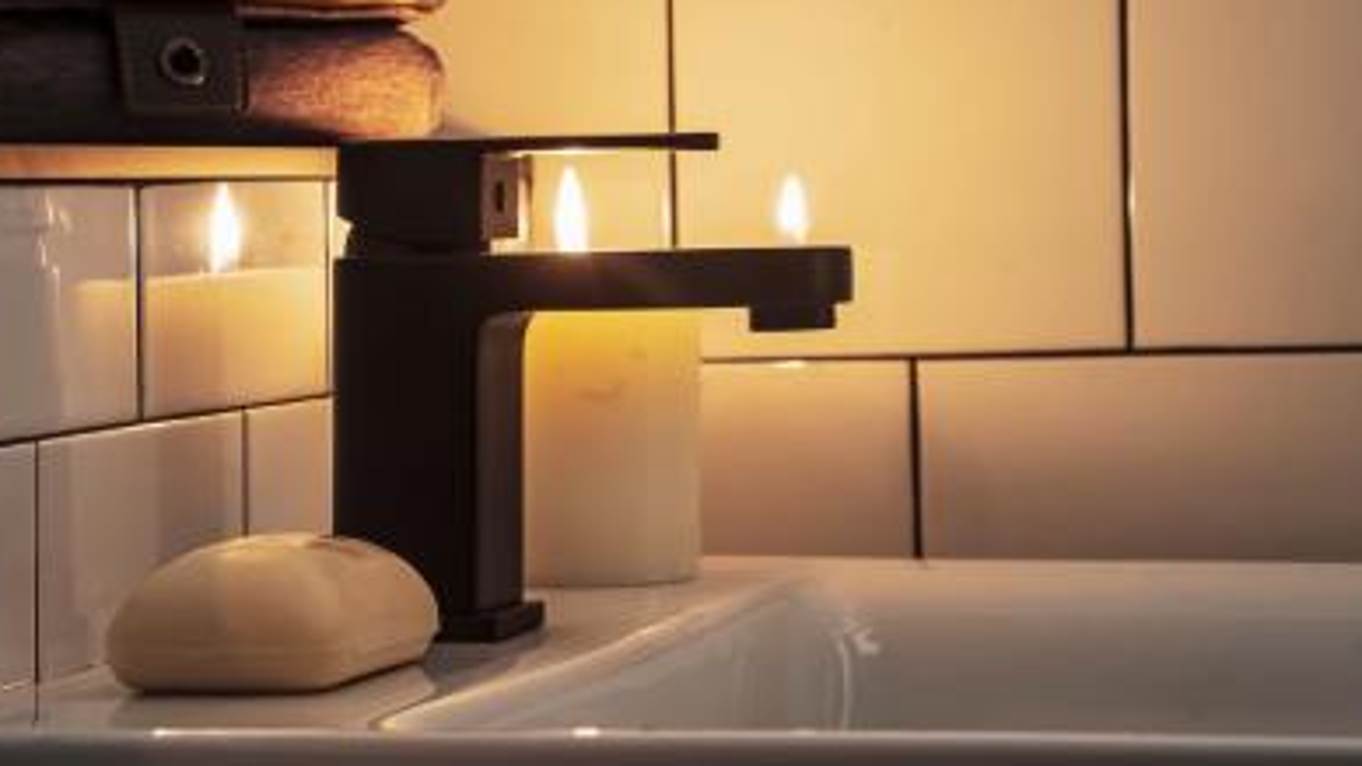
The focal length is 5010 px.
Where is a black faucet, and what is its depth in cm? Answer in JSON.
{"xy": [474, 348], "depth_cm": 161.4}
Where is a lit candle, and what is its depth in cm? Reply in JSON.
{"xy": [610, 435], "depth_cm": 174.0}
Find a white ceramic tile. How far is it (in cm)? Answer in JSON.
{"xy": [915, 127], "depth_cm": 186.9}
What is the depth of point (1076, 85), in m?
1.852
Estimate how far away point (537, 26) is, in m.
1.910
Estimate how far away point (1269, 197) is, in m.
1.835
